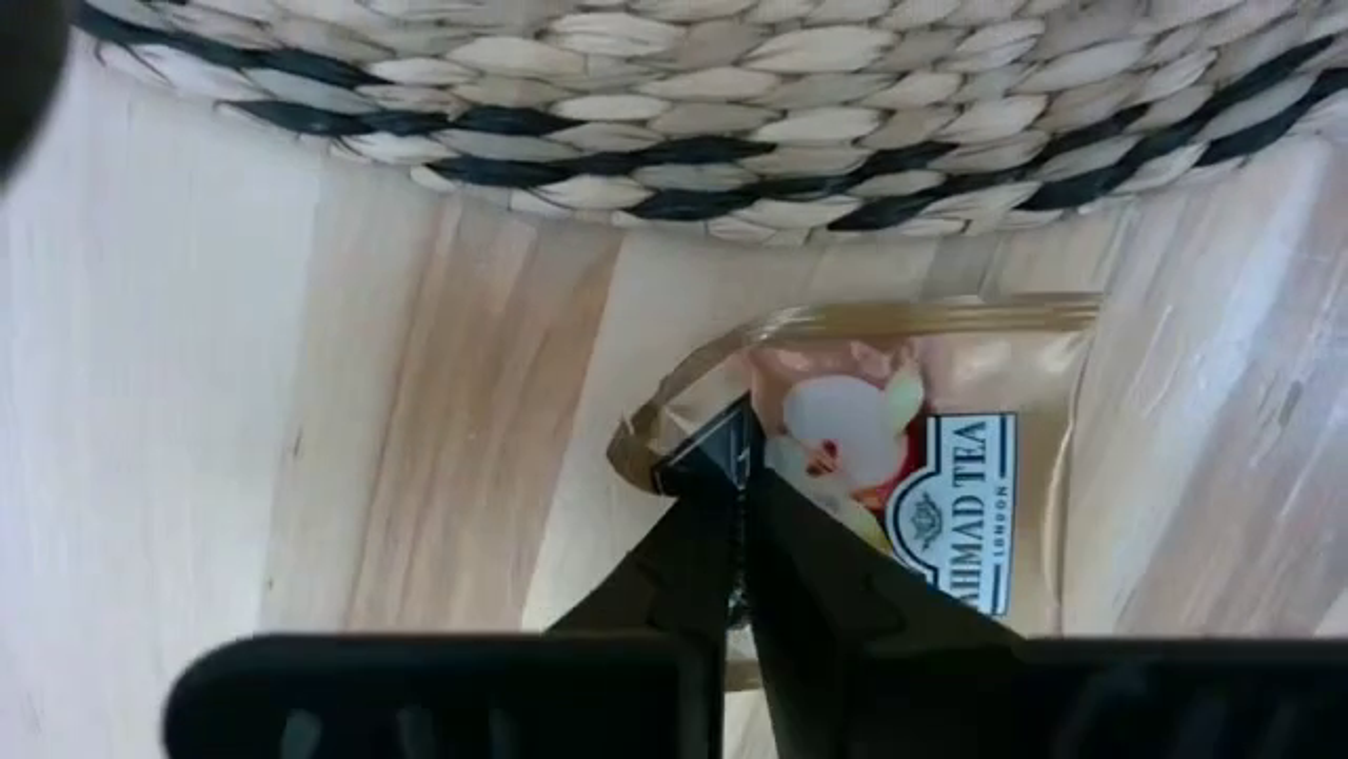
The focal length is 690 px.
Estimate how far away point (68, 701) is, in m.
0.102
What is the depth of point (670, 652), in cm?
3.5
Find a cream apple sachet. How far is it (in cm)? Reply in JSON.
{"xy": [910, 397], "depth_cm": 8.8}
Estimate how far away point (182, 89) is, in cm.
7.4
